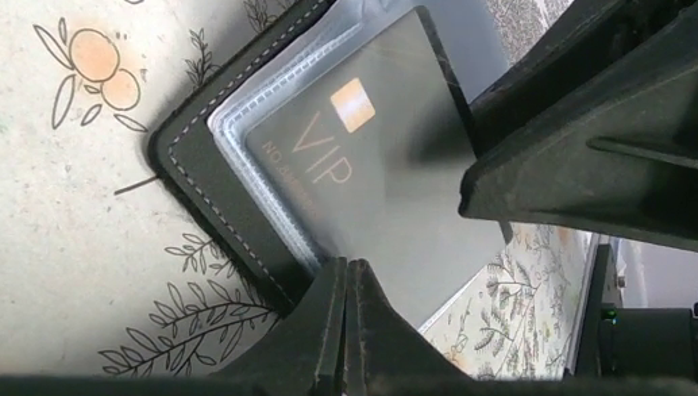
- I'd like to know which is nearer the camera: the spot at (x=205, y=8) or the spot at (x=351, y=357).
- the spot at (x=351, y=357)
- How far does the camera sit from the spot at (x=631, y=322), in millimetres? No need to be exact. Don't use digits.
- four hundred four millimetres
- Less than 200 millimetres from the camera: is that where the spot at (x=69, y=176) is? Return a boolean.
- true
- how far away is the spot at (x=332, y=307) from the camera in this shot
Measure in millimetres. No need to be exact. Don't use digits.
- one hundred eight millimetres
- Any idea how far the spot at (x=631, y=322) is from the spot at (x=92, y=288), in millimetres? No need to be exact. Don't use digits.
- three hundred ninety-six millimetres
- How far is the spot at (x=92, y=288) from me, looking through this camera, in millimetres? No need to be exact. Don't use digits.
- one hundred millimetres
